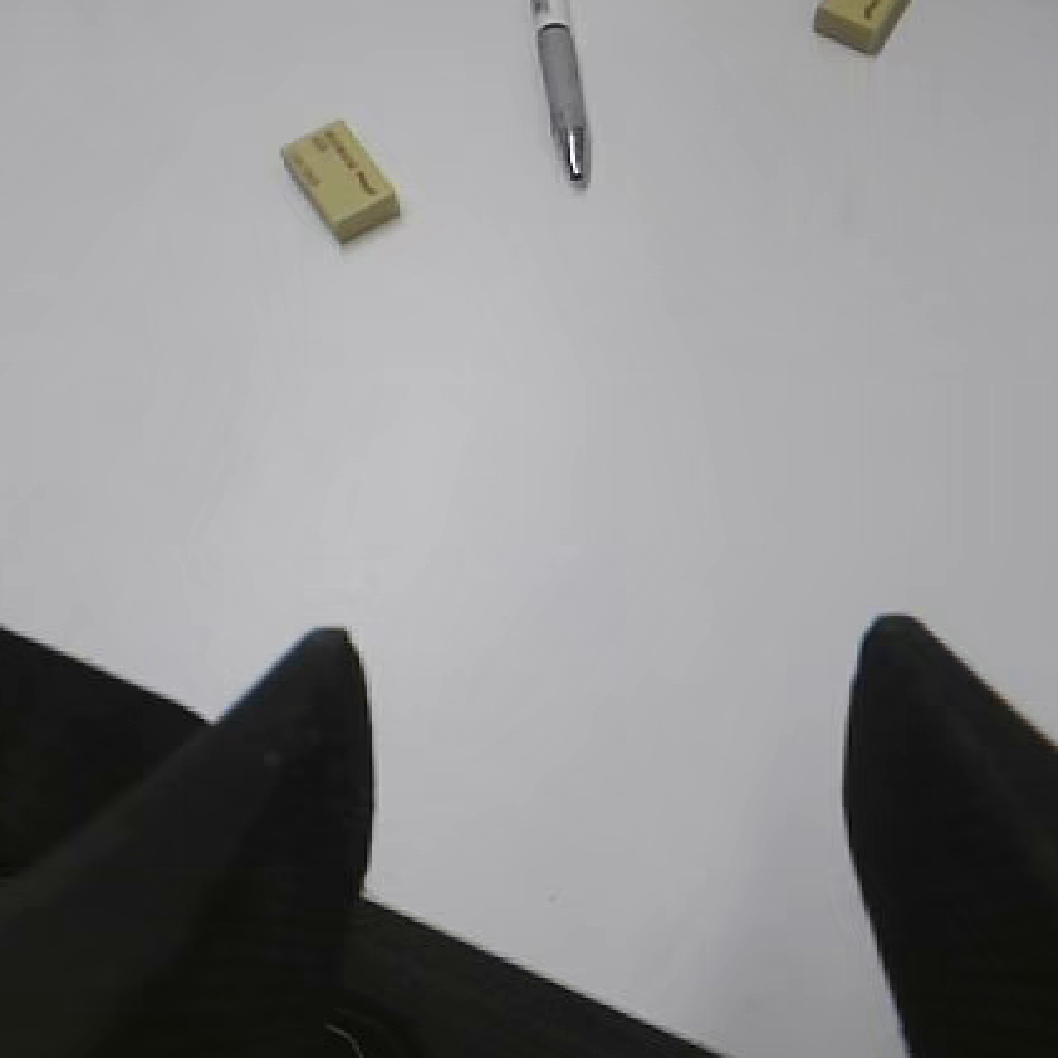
Which sits closer to the frame's right border: the pen seen at (566, 141) or the eraser seen at (332, 167)?
[A] the pen
[B] the eraser
[A] the pen
If the eraser seen at (332, 167) were nudged slightly to the right in the image, would the gap between it and the pen seen at (566, 141) in the photo shrink?
[A] no
[B] yes
[B] yes
